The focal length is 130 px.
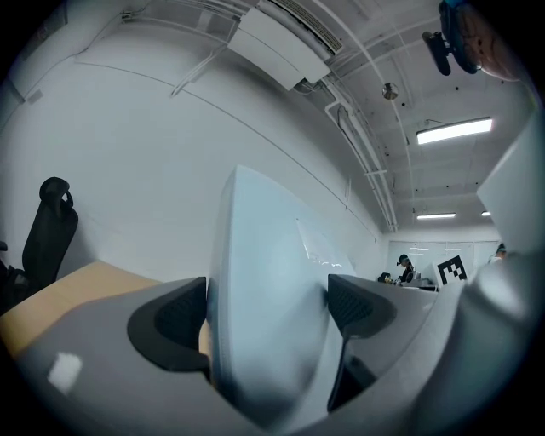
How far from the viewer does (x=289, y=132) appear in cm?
136.1

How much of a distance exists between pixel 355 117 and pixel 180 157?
6.123ft

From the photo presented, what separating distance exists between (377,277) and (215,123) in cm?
585.8

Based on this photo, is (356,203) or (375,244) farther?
(375,244)

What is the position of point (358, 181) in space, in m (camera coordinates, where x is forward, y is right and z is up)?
(2.543, 1.962, 0.783)

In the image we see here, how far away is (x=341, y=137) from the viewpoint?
2284mm

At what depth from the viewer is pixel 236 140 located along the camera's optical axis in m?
0.97

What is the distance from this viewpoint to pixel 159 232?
25.58 inches

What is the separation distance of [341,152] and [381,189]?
1.20 meters

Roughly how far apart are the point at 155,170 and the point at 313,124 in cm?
210.4

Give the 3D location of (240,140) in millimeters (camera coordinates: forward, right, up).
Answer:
(997, -264, 648)

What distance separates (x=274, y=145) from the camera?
3.975ft

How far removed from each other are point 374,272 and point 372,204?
2.15 meters

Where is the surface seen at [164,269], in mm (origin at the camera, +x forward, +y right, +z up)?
(649, -681, -341)

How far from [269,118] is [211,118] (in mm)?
641

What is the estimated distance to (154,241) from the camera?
2.061 feet

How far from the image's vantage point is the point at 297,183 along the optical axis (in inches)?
53.53

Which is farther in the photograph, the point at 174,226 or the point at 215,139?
the point at 215,139

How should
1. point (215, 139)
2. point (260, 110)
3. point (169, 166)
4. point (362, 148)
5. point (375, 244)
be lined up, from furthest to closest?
point (375, 244) → point (362, 148) → point (260, 110) → point (215, 139) → point (169, 166)

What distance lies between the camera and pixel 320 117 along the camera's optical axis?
187.9 centimetres

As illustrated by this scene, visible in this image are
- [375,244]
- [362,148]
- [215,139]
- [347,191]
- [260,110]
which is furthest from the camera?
[375,244]

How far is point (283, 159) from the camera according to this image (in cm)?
126.2

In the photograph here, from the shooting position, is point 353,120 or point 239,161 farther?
point 353,120
